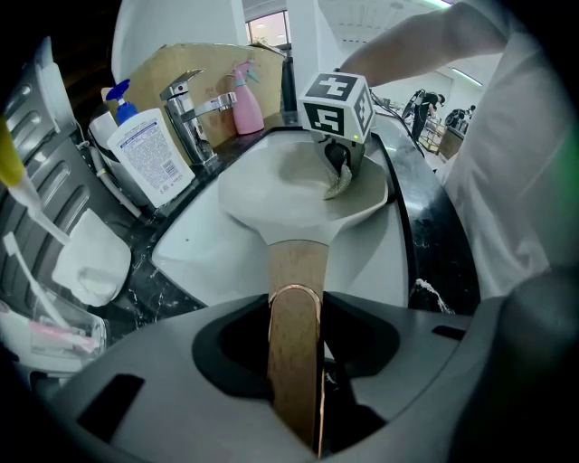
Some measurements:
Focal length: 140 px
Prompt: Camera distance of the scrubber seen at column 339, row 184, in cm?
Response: 26.1

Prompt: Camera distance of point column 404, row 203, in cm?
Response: 13.4

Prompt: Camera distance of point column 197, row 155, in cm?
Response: 23.5

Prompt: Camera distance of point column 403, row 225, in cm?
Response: 13.2

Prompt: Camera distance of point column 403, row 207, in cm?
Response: 13.5

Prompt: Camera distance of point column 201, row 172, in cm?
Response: 23.4

